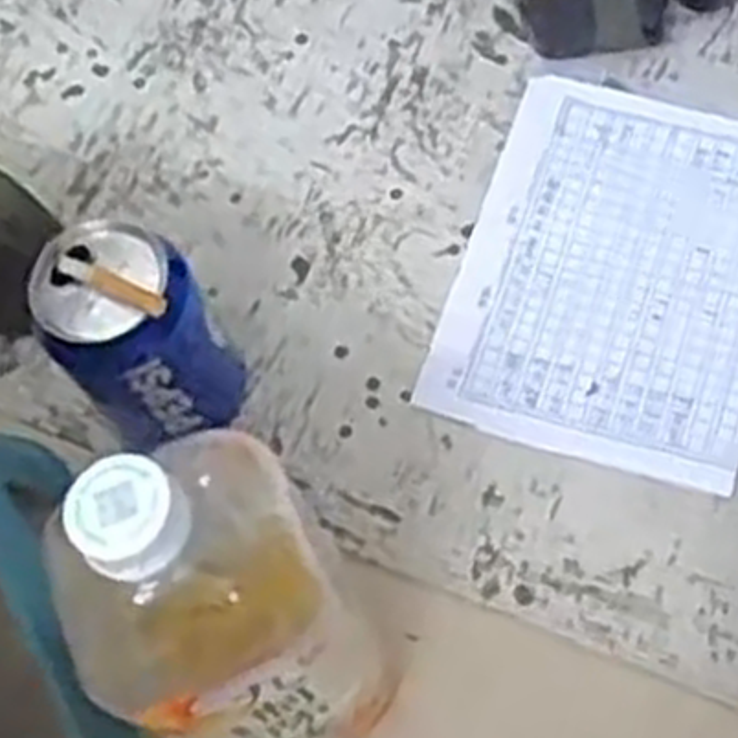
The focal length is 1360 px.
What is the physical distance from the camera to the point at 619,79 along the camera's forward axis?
2.216 ft

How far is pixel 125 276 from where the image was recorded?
552 mm

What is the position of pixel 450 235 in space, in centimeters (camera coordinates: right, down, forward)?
(4.0, -6.5, 66.0)

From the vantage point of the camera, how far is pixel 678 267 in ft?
2.078

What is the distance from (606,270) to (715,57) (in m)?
0.135

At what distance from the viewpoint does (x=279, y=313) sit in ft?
2.159

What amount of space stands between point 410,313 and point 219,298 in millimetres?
94

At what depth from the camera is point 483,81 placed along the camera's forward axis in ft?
2.269

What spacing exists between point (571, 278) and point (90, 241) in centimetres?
22.2

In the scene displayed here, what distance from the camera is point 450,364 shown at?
24.88 inches

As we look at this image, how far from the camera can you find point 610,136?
0.662m

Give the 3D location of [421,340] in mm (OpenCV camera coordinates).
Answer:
(25, -14, 639)

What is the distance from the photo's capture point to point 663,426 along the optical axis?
602 millimetres

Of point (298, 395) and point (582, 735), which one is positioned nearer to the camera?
point (582, 735)

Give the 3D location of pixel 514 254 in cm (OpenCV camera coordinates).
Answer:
(7.1, -5.5, 65.0)

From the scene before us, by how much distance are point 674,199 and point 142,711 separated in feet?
1.166

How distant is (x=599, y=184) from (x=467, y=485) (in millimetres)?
164

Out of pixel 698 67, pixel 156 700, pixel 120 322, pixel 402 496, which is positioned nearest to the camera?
pixel 156 700

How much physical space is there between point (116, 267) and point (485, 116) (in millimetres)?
222

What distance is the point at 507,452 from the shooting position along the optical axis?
0.610m

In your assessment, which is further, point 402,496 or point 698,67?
point 698,67

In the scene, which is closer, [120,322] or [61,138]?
[120,322]

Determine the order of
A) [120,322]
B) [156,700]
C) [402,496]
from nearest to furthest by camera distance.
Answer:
[156,700]
[120,322]
[402,496]
